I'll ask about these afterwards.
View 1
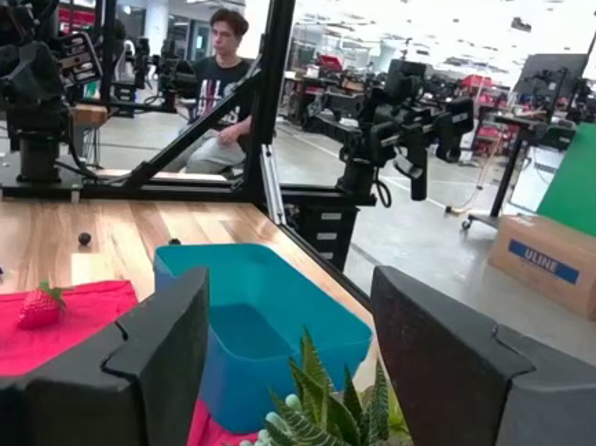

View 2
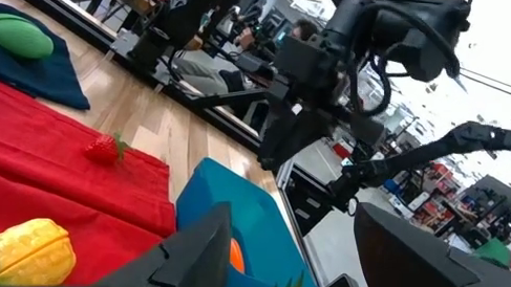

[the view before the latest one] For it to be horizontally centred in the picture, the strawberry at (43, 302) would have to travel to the right.
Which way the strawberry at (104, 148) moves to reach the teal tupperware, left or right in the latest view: right.
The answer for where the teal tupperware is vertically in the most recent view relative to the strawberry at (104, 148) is down.
